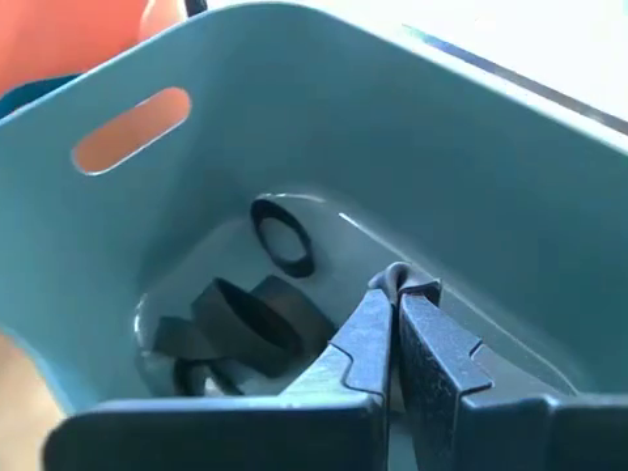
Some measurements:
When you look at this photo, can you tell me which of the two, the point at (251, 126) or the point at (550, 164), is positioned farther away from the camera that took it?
The point at (251, 126).
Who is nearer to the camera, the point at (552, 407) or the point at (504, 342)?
The point at (552, 407).
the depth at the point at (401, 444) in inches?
Approx. 7.5 inches.
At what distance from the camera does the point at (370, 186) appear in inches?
Approx. 9.6 inches.
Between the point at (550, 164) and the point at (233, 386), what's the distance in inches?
Approx. 7.1 inches.
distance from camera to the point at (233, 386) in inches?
Approx. 8.7 inches.
